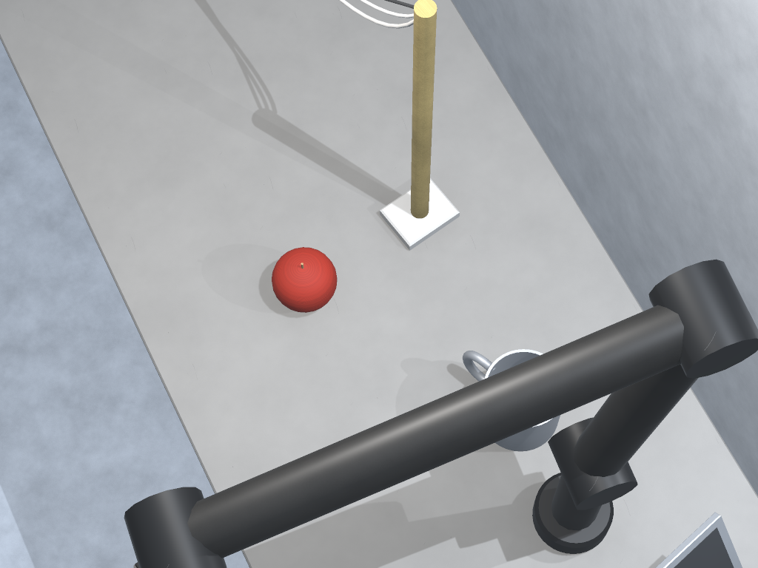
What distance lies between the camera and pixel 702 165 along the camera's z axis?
1859 mm

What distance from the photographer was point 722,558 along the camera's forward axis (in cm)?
147.3

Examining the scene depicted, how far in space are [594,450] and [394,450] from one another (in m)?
0.286

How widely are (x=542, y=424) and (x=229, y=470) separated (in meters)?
0.340

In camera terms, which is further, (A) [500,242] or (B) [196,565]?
(A) [500,242]

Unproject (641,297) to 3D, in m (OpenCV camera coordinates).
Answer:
(0.390, 0.020, 2.279)

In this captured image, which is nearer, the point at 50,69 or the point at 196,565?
the point at 196,565

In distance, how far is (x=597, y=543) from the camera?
1.588 metres

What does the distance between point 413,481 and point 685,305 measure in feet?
1.879

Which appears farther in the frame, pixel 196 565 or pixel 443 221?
pixel 443 221

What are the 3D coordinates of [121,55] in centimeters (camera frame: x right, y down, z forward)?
(-31.1, -27.5, 184.8)

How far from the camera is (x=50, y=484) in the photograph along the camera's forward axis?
237.5 cm

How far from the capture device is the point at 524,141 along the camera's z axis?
5.890 ft

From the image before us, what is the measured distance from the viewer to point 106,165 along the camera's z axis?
179.0 cm

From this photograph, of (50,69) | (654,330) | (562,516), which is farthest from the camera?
(50,69)

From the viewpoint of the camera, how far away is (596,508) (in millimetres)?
1511

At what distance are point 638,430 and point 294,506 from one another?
1.055 feet

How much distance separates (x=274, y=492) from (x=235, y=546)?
0.052 meters

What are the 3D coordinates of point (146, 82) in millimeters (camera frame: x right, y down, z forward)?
(-278, -241, 1833)

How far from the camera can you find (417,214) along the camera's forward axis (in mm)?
1732

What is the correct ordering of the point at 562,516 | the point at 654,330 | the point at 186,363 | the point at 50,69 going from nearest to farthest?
the point at 654,330
the point at 562,516
the point at 186,363
the point at 50,69

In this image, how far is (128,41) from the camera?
1856 mm

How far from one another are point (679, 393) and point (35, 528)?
1388mm
